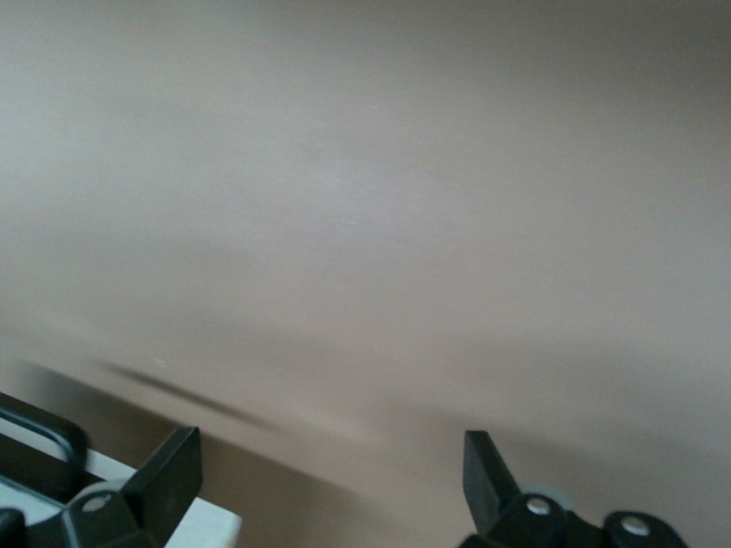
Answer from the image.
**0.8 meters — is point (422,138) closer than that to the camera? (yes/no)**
yes

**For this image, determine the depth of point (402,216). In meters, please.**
0.344 meters

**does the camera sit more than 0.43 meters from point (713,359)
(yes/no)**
no

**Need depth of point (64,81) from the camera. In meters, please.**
0.425 meters

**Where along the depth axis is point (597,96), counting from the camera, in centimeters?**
30.7 centimeters

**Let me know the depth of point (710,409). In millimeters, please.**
293 millimeters

